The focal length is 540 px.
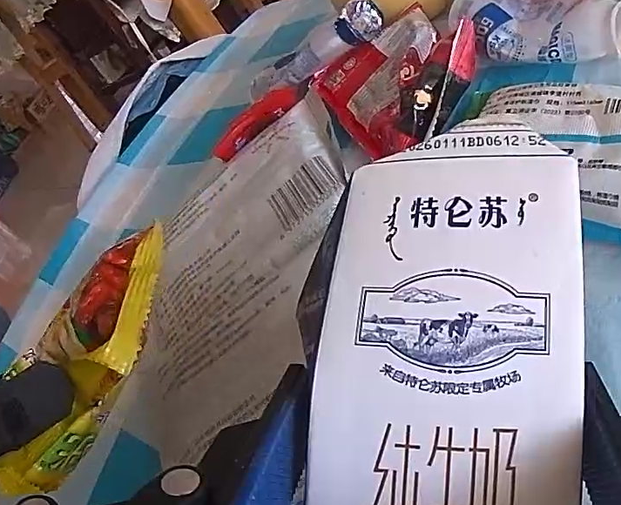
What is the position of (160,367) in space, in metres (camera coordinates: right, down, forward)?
(-0.071, 0.052, 0.237)

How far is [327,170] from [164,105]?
0.288m

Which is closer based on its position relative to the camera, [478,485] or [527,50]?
[478,485]

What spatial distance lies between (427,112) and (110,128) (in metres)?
0.349

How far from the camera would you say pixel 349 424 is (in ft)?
0.324

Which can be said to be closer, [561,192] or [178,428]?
[561,192]

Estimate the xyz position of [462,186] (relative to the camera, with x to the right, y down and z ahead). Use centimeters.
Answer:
(3.2, -1.4, 11.1)

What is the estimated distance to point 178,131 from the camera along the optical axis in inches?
16.36

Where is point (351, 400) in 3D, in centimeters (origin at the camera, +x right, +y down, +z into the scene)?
(0.7, 2.8, 10.0)

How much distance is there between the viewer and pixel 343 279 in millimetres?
111

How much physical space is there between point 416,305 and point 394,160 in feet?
0.120

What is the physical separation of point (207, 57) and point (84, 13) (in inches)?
44.60

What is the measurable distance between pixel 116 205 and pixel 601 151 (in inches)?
13.52

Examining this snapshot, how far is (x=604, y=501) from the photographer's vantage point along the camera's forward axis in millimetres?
76

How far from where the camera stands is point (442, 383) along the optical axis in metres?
0.096

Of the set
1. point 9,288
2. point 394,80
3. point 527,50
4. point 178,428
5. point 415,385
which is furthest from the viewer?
point 9,288

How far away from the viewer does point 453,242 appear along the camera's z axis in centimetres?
10.6

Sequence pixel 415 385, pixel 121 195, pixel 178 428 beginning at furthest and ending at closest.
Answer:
pixel 121 195
pixel 178 428
pixel 415 385

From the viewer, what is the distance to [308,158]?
0.236 metres

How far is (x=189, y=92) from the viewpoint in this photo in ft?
1.496

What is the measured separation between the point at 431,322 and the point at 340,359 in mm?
19

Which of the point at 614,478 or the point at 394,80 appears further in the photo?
the point at 394,80

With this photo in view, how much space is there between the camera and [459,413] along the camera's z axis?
9.3 centimetres
